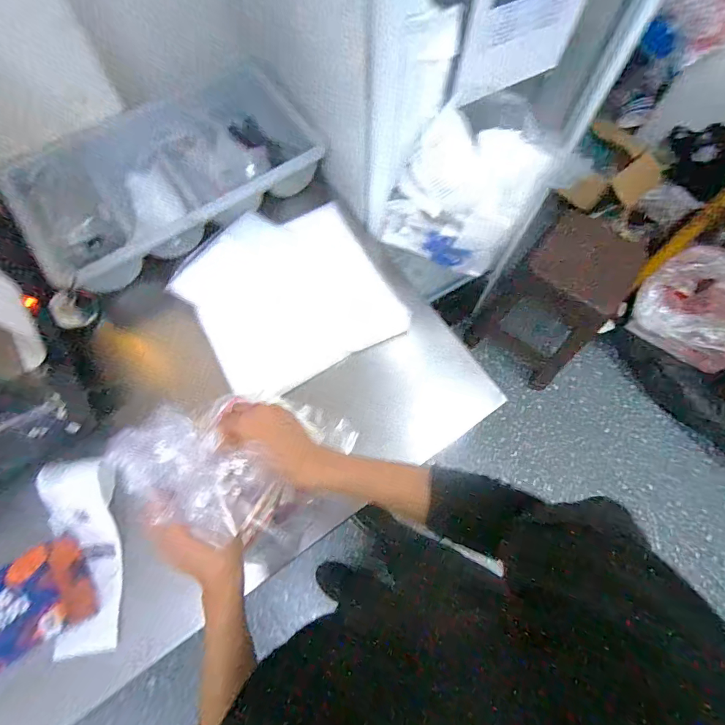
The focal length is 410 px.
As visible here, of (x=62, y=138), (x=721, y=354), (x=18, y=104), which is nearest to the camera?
(x=18, y=104)

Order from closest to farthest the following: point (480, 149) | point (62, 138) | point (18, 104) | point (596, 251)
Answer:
point (480, 149), point (18, 104), point (62, 138), point (596, 251)

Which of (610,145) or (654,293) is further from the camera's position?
(610,145)

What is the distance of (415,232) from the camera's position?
0.62 metres

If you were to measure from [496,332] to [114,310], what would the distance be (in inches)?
47.94

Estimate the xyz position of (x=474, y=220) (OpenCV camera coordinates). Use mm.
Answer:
(161, -202, 575)

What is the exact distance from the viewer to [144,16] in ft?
2.35

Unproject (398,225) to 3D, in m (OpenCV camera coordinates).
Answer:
(0.058, -0.217, 0.642)

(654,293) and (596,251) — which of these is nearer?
(654,293)

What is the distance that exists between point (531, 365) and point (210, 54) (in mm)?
1299

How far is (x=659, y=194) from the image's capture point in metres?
1.51

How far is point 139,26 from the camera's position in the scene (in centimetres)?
71.8

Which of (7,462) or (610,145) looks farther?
(610,145)

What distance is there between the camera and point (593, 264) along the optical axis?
166.7 centimetres

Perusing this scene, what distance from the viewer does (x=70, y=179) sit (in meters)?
0.72

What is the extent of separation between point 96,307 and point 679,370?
5.451 ft

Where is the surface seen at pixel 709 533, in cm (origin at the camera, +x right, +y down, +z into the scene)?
(120.2, 58.9, 137.2)

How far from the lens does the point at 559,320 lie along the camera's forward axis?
1.44 m

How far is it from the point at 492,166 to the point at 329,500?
514mm

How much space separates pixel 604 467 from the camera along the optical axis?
4.754ft

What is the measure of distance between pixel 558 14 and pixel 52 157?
805 millimetres

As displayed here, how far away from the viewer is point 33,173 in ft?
2.21

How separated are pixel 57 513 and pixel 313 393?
38.6cm
